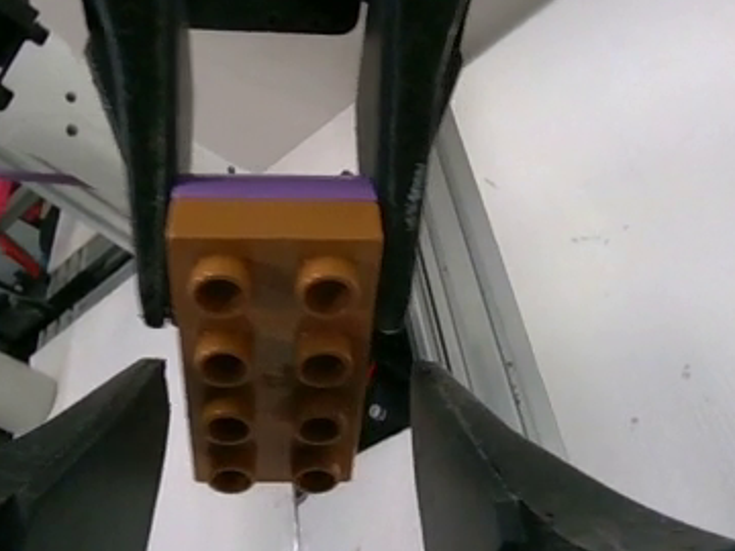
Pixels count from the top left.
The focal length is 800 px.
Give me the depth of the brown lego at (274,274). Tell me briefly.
Approximately 121 mm.
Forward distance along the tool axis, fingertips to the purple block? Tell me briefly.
10 mm more.
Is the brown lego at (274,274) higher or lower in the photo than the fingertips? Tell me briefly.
In the photo, the brown lego at (274,274) appears higher than the fingertips.
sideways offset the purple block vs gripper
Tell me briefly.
9 mm left, approximately.
